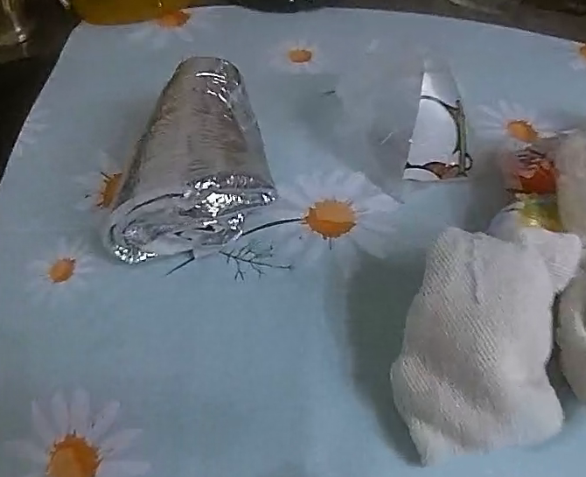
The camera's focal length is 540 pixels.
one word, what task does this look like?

unclear

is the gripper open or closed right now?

can't tell, no gripper clearly in view

Depth to the daisy cloth at 215,397, please.

around 0.209 metres

Taking 0.4 metres as the threshold, is the spot at 238,447 beyond it from the camera? (Y/N)

N

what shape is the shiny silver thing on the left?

tapered roll, wider at the near end

